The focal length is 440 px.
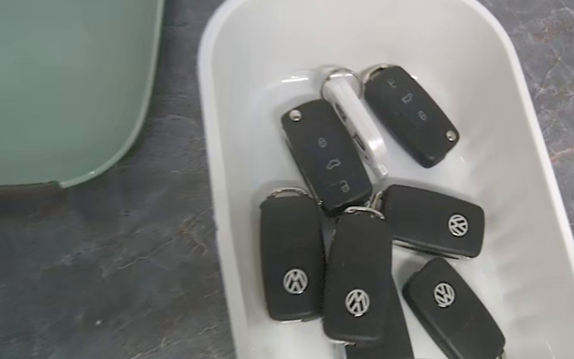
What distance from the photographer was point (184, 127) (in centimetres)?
28.0

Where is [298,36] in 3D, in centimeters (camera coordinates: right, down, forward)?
(0.9, -7.4, 26.2)

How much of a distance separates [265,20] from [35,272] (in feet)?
0.54

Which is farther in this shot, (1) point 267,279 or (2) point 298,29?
(2) point 298,29

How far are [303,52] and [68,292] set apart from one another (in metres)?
0.17

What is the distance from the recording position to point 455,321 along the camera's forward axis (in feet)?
0.74

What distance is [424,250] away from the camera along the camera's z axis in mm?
246

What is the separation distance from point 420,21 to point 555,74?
0.440 ft

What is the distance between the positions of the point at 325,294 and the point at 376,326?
0.03 meters

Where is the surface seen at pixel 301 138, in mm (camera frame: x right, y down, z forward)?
(11, -21, 261)

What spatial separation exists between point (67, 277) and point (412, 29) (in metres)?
0.23

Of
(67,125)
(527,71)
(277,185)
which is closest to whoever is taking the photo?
(67,125)

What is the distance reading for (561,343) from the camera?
0.20 m

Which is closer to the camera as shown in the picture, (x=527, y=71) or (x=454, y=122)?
(x=454, y=122)

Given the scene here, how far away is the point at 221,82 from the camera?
0.23 metres

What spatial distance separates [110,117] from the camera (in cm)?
23.3

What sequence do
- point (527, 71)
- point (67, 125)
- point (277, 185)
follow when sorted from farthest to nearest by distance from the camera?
point (527, 71)
point (277, 185)
point (67, 125)

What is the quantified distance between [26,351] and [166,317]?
6.1 cm

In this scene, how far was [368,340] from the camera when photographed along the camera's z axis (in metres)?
0.21

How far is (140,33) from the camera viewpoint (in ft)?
0.83

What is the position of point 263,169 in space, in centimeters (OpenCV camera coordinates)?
(-1.1, -0.4, 26.9)

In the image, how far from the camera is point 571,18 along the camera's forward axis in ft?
1.07

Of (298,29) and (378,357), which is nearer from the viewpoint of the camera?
(378,357)
